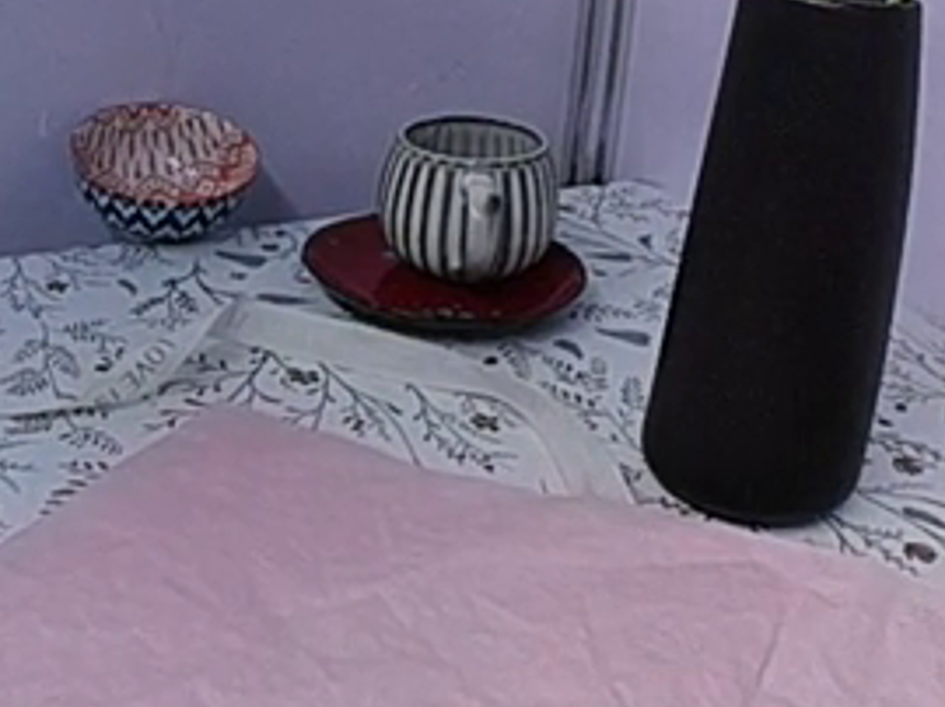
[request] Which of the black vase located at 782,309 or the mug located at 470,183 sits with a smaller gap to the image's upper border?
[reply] The mug.
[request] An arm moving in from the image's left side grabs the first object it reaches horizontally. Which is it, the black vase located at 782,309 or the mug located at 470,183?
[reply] The mug.
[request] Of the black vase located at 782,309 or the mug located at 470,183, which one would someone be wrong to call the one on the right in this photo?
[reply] The mug.
